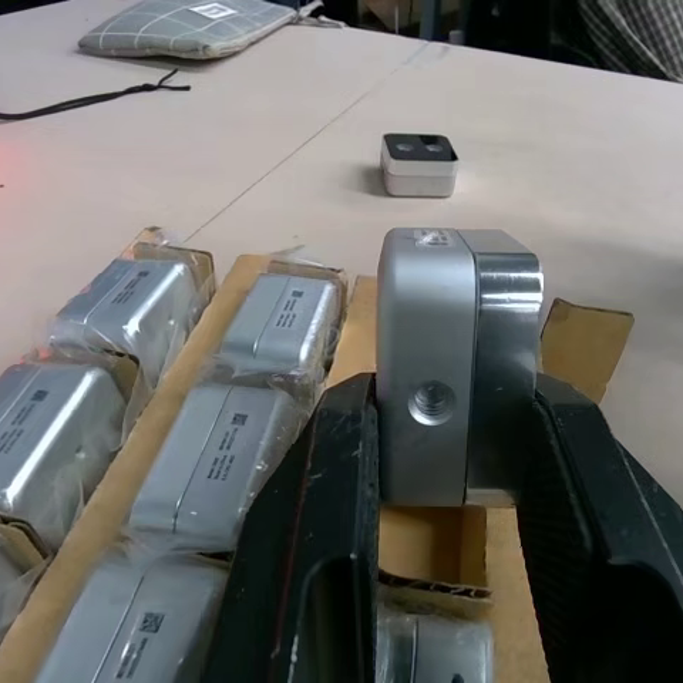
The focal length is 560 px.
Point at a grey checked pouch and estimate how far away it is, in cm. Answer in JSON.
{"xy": [187, 23], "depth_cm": 47.6}
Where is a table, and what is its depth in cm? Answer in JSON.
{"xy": [669, 256], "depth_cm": 29.3}
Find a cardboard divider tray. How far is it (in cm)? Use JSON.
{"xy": [576, 335], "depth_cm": 17.6}
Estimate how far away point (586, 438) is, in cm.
7.2
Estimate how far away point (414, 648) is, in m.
0.093
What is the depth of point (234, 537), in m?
0.105
